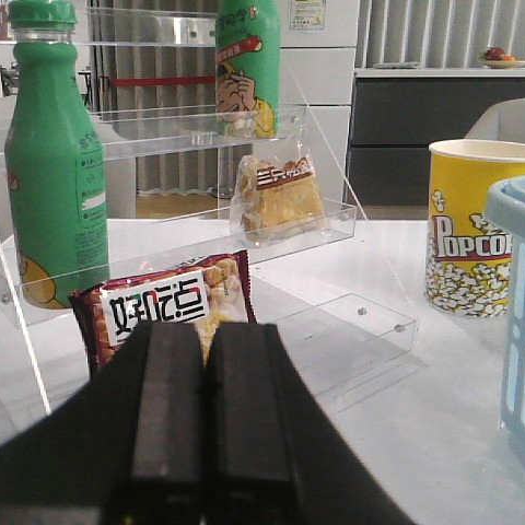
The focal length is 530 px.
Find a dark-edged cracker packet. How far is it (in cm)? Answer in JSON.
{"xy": [168, 312], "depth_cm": 37.5}
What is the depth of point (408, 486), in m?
0.359
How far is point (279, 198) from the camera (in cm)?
49.3
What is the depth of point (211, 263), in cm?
40.2
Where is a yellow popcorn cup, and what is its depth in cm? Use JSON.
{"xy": [475, 230], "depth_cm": 54.9}
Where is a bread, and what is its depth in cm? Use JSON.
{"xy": [278, 201], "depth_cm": 49.5}
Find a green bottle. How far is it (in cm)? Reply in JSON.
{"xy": [55, 164], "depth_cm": 35.3}
